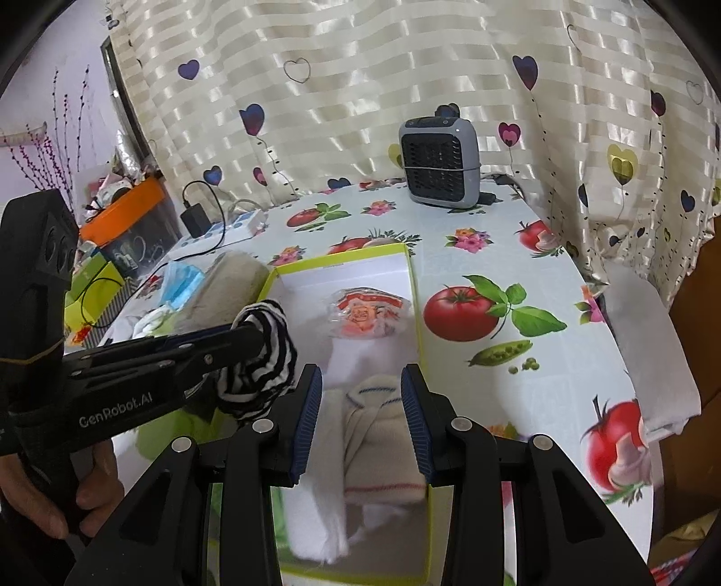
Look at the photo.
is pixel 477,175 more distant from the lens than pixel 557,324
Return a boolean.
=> true
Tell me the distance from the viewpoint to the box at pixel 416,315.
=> 19.8 centimetres
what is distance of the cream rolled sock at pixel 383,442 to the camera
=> 12.6 centimetres
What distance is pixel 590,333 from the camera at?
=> 17.0 centimetres
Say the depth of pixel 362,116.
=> 41.4 centimetres
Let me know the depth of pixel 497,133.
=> 39.4 centimetres
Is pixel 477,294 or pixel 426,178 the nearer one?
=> pixel 477,294
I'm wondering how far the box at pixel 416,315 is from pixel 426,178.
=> 25.0 centimetres
